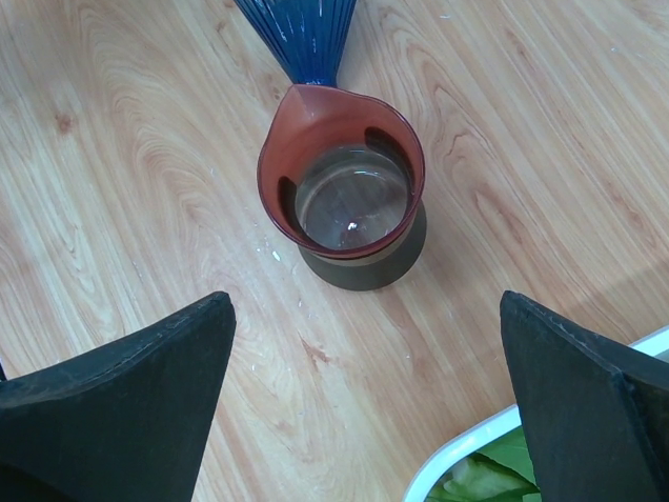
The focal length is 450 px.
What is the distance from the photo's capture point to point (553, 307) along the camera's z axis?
0.30 meters

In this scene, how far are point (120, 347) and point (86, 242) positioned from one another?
0.28 metres

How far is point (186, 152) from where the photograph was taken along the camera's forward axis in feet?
1.14

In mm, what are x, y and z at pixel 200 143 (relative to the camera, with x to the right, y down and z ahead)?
(-100, -81, 346)

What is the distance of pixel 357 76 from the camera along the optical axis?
0.34 m

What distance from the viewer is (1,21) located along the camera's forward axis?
38.1 cm

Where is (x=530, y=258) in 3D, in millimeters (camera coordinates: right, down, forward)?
(136, 5, 303)

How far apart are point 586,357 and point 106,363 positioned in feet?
0.31

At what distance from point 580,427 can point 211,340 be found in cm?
9.6

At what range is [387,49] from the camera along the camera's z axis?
33.7 centimetres

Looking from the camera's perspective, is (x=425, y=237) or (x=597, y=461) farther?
(x=425, y=237)

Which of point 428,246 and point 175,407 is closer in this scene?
point 175,407

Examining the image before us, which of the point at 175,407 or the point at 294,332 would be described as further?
the point at 294,332

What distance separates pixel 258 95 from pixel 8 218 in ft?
0.69

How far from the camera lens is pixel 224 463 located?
0.31 metres

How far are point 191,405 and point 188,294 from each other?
0.22m

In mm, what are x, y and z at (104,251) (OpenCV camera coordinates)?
(-168, 0, 343)

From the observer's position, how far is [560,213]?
0.999 ft

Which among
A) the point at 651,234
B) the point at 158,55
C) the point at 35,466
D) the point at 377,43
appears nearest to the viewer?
the point at 35,466

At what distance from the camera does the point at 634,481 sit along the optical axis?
2.75 inches

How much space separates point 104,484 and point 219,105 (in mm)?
310

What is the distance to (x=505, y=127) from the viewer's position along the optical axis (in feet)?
1.04

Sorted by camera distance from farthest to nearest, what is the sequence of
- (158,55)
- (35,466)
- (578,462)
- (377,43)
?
(158,55), (377,43), (578,462), (35,466)
